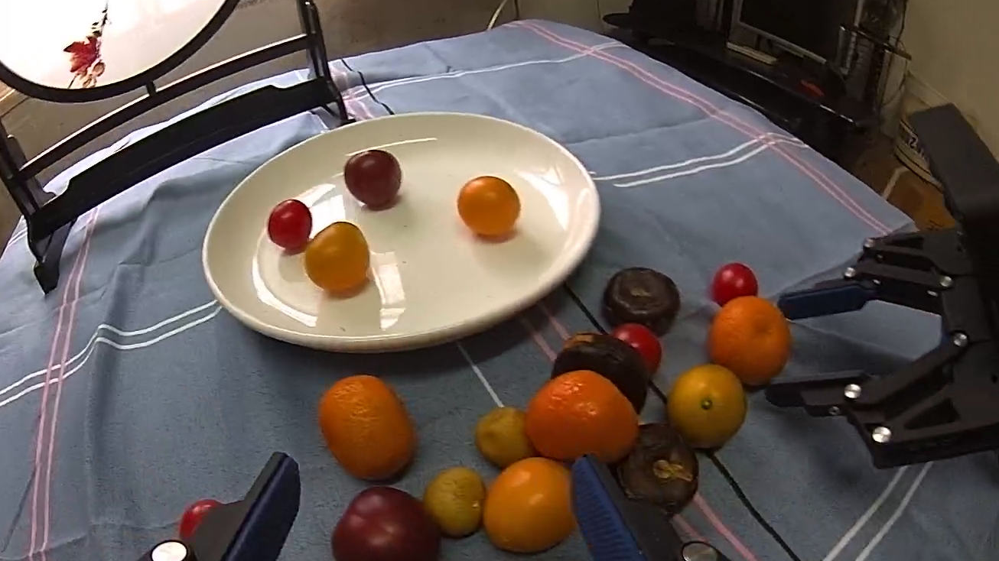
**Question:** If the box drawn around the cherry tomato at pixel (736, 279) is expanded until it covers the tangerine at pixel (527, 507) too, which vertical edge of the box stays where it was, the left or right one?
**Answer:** right

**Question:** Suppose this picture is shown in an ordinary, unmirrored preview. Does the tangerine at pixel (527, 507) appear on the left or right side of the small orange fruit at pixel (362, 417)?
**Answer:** right

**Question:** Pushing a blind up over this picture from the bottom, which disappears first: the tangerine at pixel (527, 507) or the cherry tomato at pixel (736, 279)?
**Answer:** the tangerine

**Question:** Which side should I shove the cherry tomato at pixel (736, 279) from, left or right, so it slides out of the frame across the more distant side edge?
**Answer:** right

